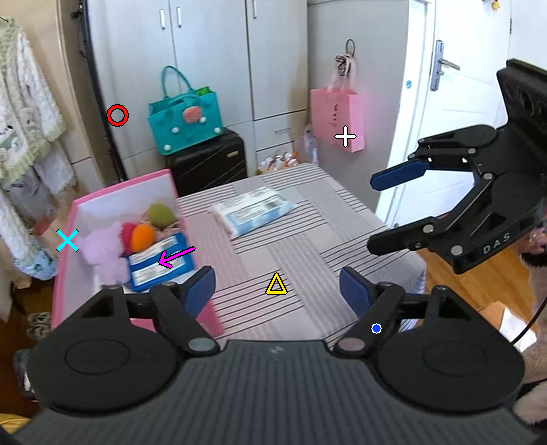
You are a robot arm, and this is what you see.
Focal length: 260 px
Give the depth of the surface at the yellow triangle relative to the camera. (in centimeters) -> 37.7 cm
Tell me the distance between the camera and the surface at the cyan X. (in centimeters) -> 30.2 cm
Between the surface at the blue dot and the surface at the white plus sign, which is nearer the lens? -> the surface at the blue dot
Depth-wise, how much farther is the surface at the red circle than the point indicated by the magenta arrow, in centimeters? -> 53.1 cm
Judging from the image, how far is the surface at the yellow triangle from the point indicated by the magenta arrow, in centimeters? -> 19.1 cm
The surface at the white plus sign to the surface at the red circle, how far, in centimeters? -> 101.7 cm
